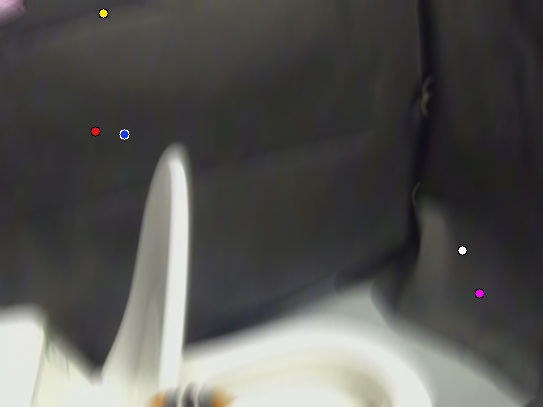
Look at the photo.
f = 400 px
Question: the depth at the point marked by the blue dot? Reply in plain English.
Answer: In camera coordinates, the point marked by the blue dot has a depth of 28.7 inches.

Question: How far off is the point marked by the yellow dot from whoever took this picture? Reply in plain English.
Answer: By my estimate, the point marked by the yellow dot is 23.7 inches from the camera.

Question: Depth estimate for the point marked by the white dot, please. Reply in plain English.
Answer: The distance from the camera to the point marked by the white dot is 41.6 inches.

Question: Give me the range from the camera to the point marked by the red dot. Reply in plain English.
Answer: The photo places the point marked by the red dot at a depth of 27.7 inches.

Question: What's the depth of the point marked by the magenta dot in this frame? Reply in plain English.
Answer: The distance from the camera to the point marked by the magenta dot comes out to 40.8 inches.

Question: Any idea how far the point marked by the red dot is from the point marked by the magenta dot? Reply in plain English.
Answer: Straight-line distance, the point marked by the red dot to the point marked by the magenta dot: 43.6 inches.

